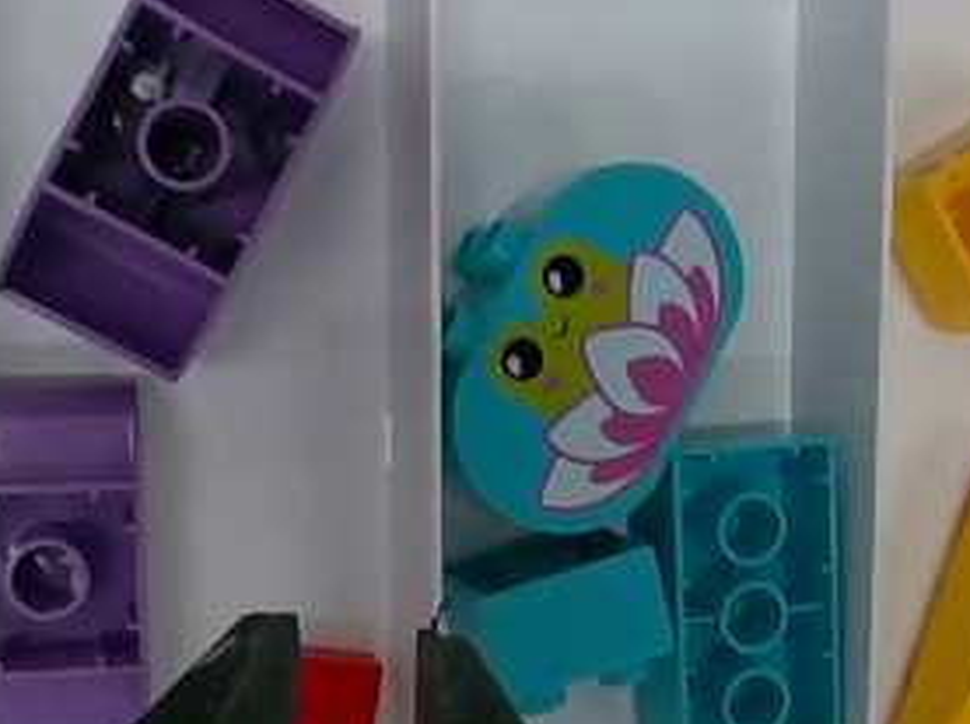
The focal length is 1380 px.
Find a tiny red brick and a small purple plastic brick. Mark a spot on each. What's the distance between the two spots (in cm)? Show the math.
Tiny red brick: at (344, 680), depth ≈ 24.6 cm
Small purple plastic brick: at (187, 131), depth ≈ 20.4 cm
Difference in the image plane ≈ 9.0 cm
Depth difference = 24.6 − 20.4 = 4.2 cm
Straight-line distance = √(difference in the image plane² + depth difference²) = √(9.0² + 4.2²) = 9.9 cm
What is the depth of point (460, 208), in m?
0.249
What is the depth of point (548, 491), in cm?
22.6
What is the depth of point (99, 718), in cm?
22.7
